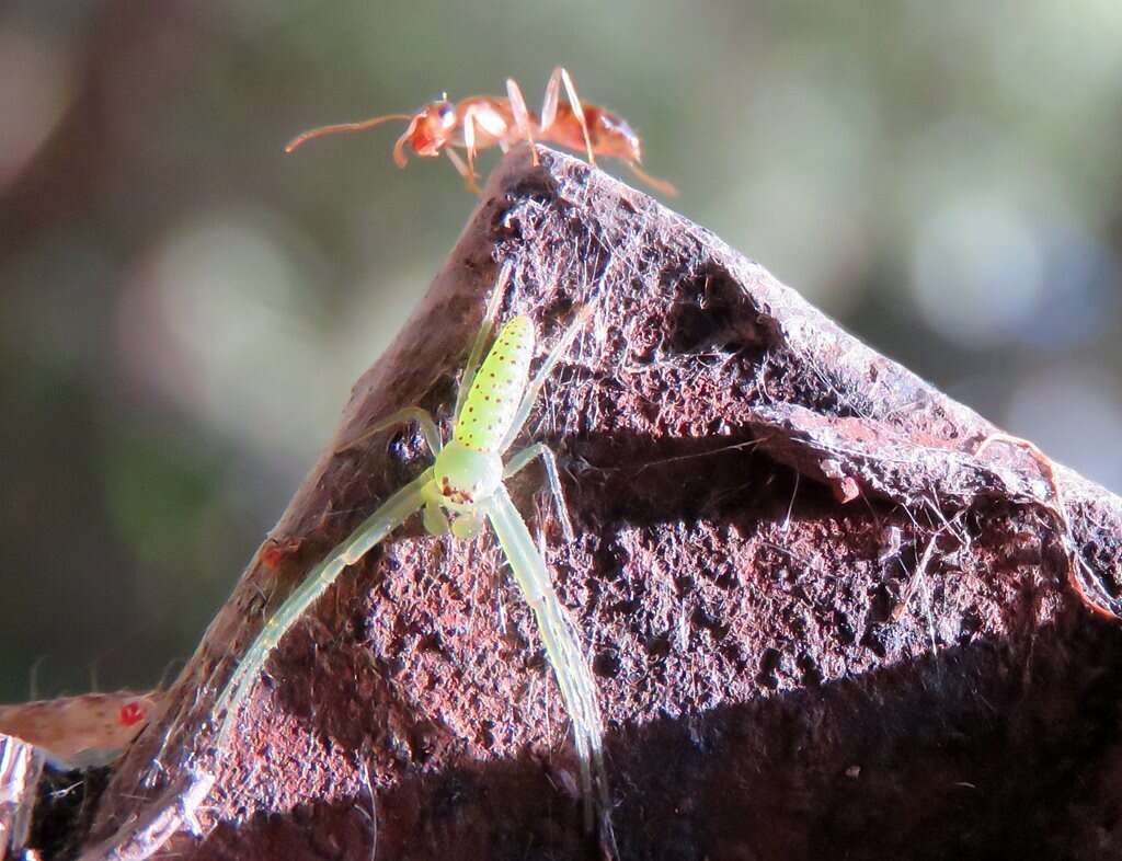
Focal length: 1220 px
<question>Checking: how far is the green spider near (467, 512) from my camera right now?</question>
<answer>roughly 0.023 m</answer>
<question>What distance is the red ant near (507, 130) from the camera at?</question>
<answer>roughly 0.033 m</answer>
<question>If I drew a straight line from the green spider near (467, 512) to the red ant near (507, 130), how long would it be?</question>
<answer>roughly 0.014 m</answer>
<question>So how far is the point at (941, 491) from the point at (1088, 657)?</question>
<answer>roughly 0.004 m</answer>
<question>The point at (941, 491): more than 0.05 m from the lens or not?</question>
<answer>no</answer>
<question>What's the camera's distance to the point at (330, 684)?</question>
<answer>roughly 0.023 m</answer>
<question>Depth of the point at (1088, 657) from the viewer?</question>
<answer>roughly 0.023 m</answer>
